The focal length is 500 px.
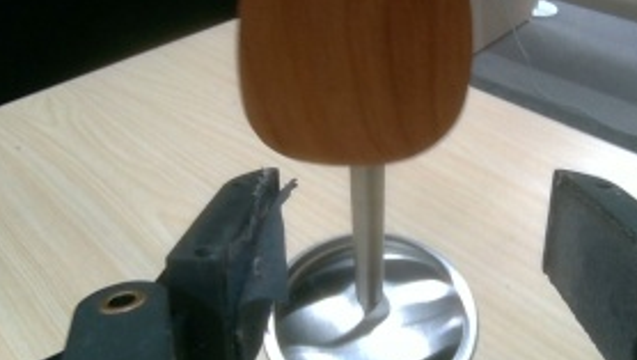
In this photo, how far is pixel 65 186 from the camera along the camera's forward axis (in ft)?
1.52

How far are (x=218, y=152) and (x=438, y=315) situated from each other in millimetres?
263

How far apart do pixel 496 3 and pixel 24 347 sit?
1997 millimetres

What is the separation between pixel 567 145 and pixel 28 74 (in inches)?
28.08

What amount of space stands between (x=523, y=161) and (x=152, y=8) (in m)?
0.64

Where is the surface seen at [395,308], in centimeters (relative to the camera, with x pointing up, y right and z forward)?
(-8.8, 5.3, 34.0)

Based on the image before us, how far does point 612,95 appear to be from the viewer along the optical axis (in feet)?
5.94

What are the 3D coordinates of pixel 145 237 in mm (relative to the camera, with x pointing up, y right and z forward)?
(-45, -136, 413)

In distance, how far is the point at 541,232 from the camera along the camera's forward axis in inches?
15.39

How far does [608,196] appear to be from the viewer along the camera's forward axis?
0.08m

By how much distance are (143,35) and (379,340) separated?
686mm

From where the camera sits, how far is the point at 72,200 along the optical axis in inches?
17.69

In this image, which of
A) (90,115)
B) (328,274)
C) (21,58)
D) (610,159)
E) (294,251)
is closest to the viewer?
(328,274)

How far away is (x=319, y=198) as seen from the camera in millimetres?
436

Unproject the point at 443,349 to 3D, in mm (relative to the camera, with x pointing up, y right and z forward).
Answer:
(-109, 81, 316)

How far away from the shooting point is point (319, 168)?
1.526 feet

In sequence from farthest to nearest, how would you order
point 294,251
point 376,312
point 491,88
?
point 491,88 > point 294,251 > point 376,312

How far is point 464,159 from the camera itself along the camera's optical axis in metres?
0.47

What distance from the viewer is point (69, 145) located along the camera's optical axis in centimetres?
50.9

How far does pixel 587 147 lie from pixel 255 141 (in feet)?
1.08

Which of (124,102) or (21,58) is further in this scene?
(21,58)

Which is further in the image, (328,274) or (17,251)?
(17,251)

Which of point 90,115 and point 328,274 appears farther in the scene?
point 90,115
